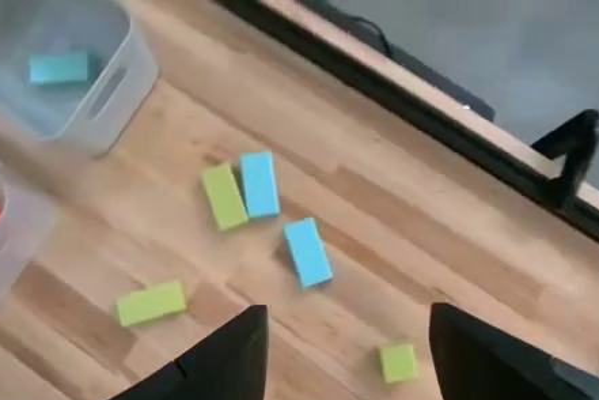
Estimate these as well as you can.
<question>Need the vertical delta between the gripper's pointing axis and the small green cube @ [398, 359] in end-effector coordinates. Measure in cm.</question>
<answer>17.4 centimeters down</answer>
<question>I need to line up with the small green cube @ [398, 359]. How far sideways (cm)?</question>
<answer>6.4 centimeters right</answer>
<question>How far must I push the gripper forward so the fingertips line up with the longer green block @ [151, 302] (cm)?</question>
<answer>27.7 centimeters</answer>
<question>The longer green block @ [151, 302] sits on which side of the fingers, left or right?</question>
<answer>Left</answer>
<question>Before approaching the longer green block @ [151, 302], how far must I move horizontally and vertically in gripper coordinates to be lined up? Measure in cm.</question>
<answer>16.5 centimeters left and 14.2 centimeters down</answer>
